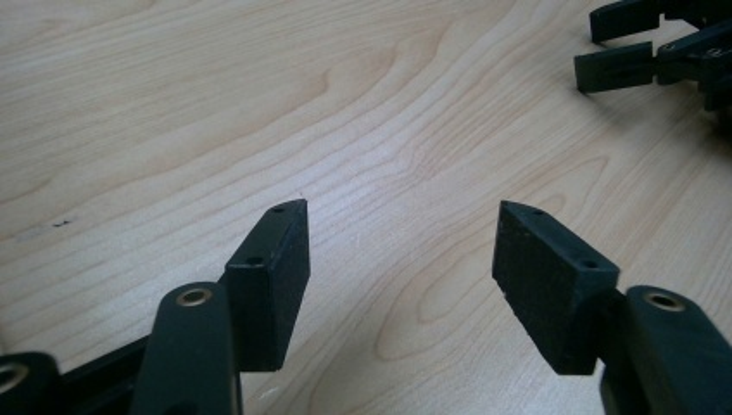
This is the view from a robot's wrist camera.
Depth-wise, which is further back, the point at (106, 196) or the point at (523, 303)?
The point at (106, 196).
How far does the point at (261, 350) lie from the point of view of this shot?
0.075 meters.
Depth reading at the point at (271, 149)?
0.170 meters.
